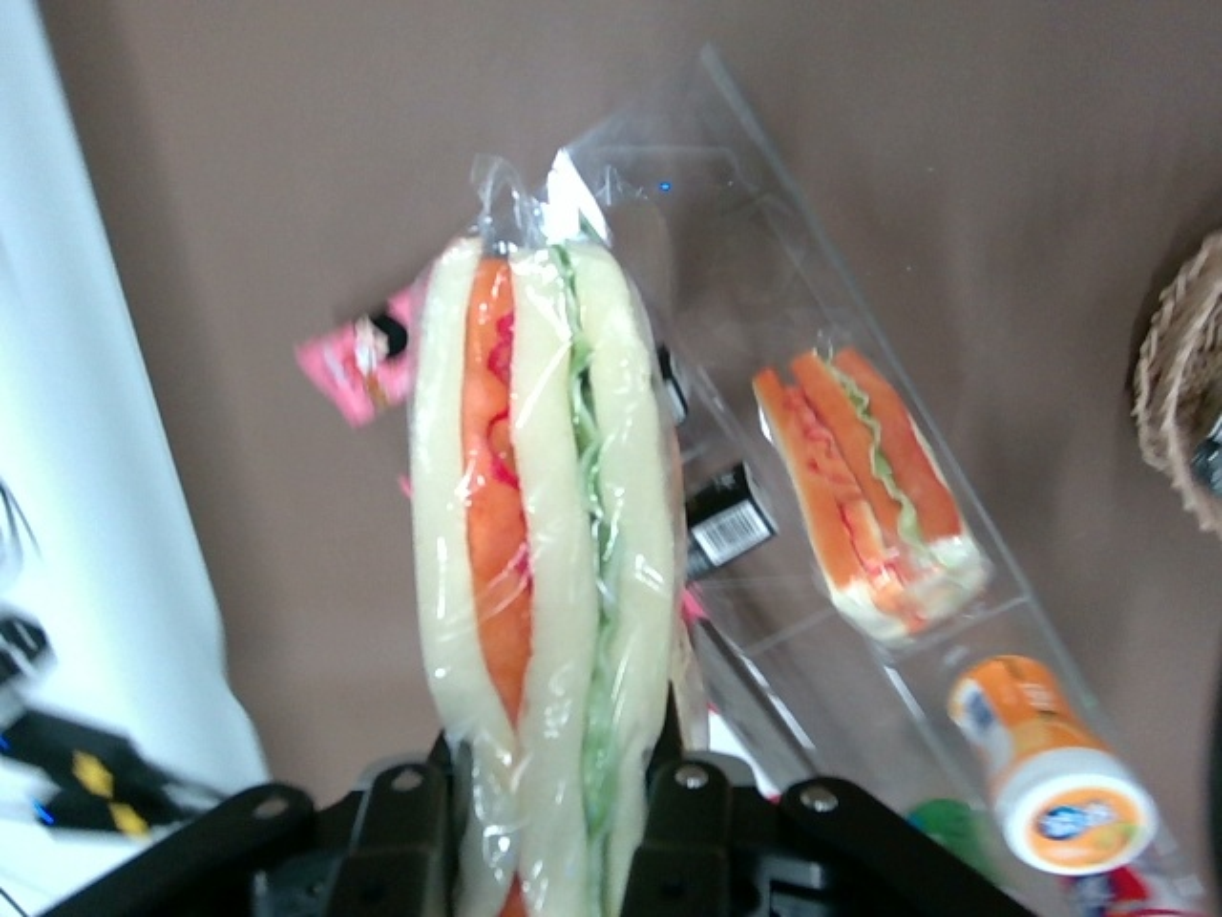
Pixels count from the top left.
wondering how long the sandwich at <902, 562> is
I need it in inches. It comes to about 4.7 in.
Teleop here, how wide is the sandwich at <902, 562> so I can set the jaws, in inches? It measures about 1.9 in.
